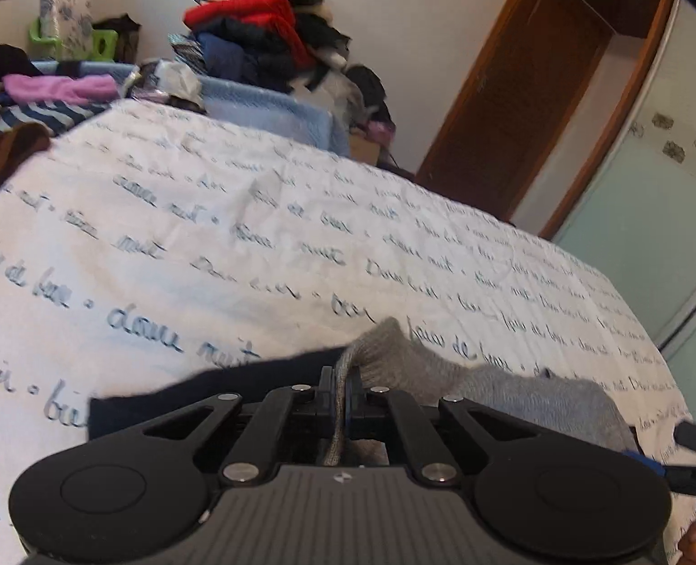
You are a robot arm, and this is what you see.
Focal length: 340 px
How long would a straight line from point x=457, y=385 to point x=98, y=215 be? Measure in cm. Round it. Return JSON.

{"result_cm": 30}

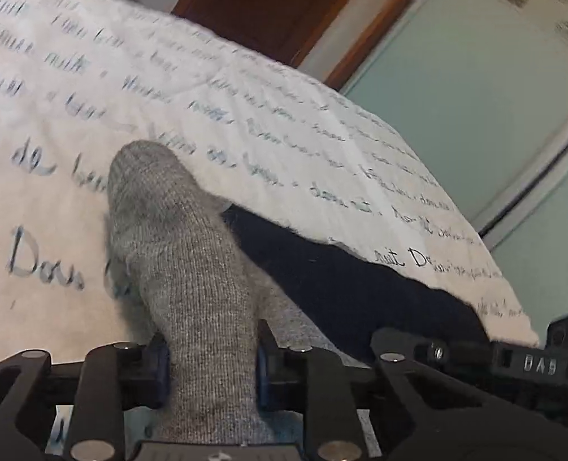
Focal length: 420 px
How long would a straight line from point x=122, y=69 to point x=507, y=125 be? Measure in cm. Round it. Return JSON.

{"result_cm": 103}

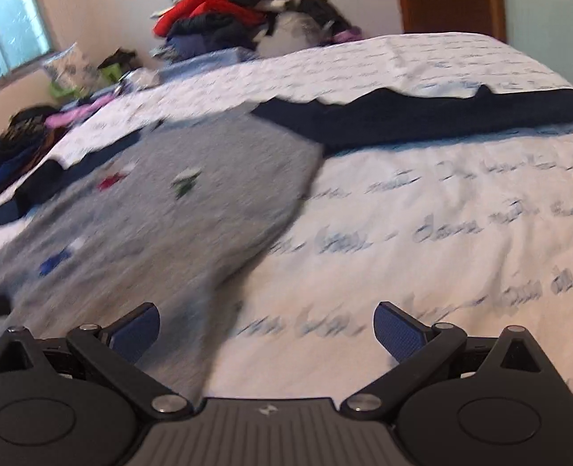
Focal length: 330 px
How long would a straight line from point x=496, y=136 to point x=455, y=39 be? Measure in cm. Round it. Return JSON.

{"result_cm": 48}

